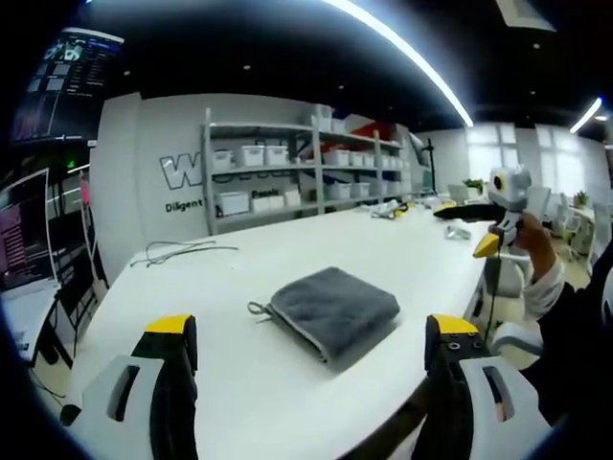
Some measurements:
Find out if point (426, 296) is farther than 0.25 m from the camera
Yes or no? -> Yes.
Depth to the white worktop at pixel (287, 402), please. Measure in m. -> I'd estimate 0.181 m.
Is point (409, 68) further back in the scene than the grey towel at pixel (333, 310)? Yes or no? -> Yes.
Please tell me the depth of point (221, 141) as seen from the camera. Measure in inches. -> Maybe 99.0 in.
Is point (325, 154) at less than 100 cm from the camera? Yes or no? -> No.
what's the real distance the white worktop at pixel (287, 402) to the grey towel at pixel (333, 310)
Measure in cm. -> About 15.4 cm.
